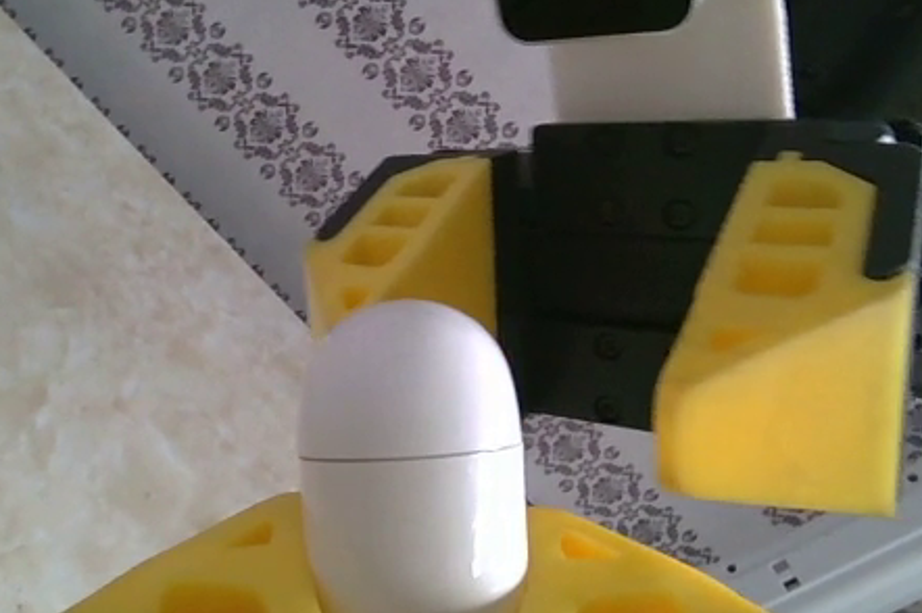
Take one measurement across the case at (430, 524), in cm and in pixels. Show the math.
Physical size ≈ 2.0 cm
Edge pixels: (307, 531), (526, 519)
Size in pixels = √((526 − 307)² + (531 − 519)²) = 219 px
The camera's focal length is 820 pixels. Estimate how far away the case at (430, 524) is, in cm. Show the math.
Depth = focal length × physical size / size in pixels = 820 × 2.0 / 219 = 7.5 cm
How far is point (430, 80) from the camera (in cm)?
71.3
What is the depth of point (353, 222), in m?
0.16
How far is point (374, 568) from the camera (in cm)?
7.0
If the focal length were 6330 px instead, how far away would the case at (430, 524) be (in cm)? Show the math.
Depth = focal length × physical size / size in pixels = 6330 × 2.0 / 219 = 57.8 cm
